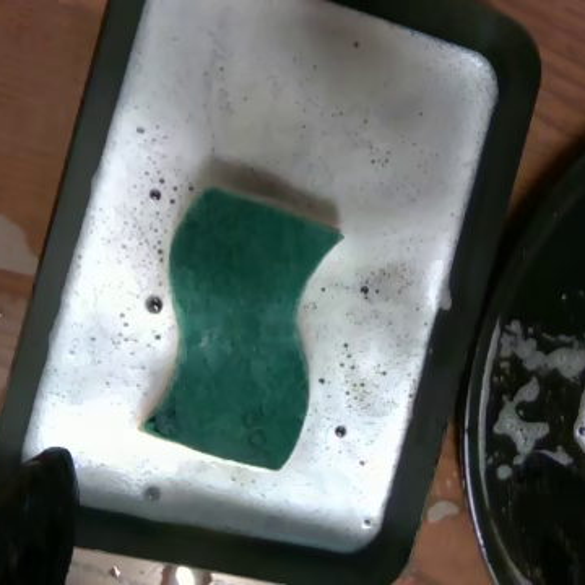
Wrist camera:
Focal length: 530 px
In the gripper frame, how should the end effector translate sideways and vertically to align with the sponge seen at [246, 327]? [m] 0.022 metres left, 0.045 metres down
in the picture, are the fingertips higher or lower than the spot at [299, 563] higher
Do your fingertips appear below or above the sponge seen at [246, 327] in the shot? below
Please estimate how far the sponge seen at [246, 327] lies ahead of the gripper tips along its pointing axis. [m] 0.134 metres
